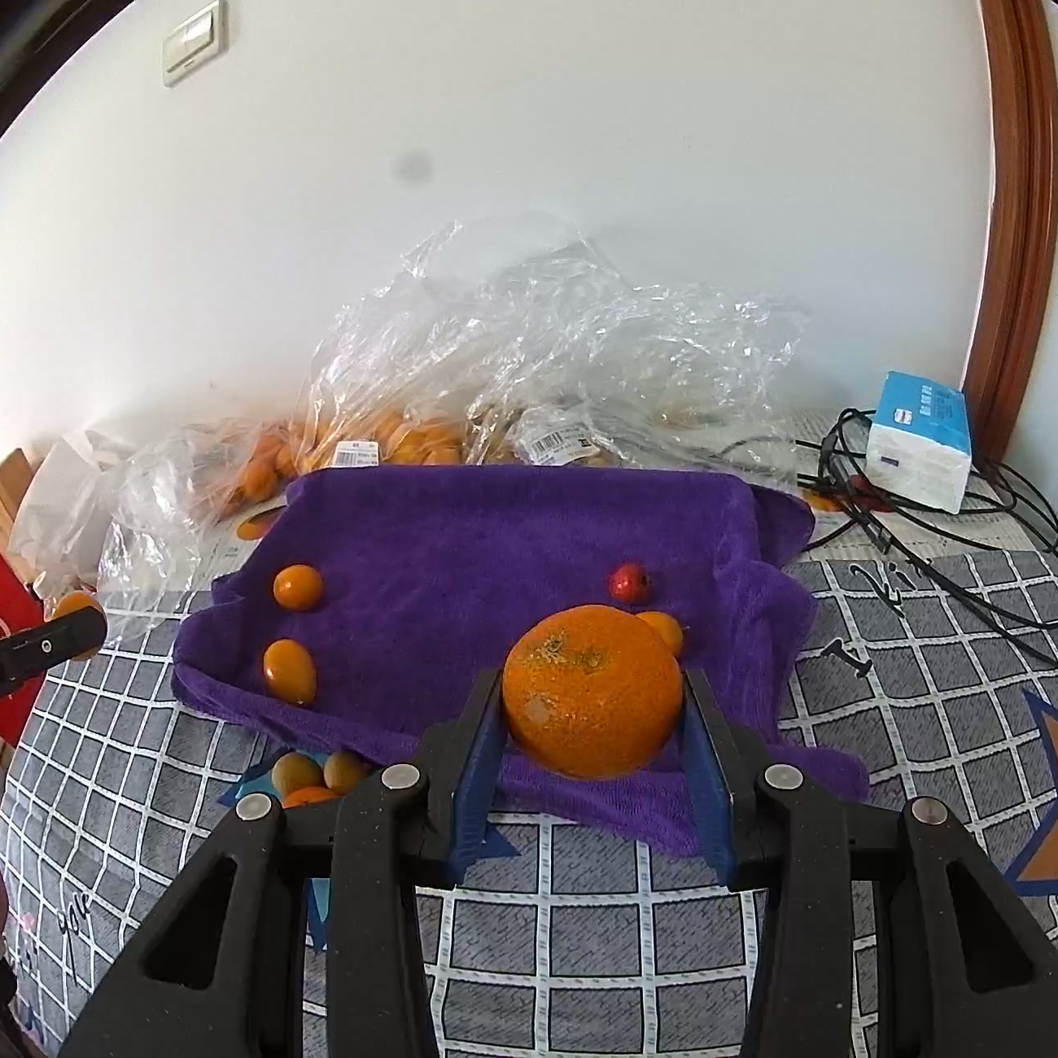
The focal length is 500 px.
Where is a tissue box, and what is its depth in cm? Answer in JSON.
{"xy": [919, 439], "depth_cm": 31.2}
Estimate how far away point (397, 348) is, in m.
0.39
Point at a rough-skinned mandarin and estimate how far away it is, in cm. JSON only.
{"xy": [592, 717], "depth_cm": 9.6}
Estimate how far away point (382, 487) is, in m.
0.35
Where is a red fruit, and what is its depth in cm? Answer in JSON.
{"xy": [627, 583], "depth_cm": 27.4}
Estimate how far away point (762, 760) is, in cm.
8.3
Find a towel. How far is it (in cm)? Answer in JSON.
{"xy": [484, 536], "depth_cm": 33.8}
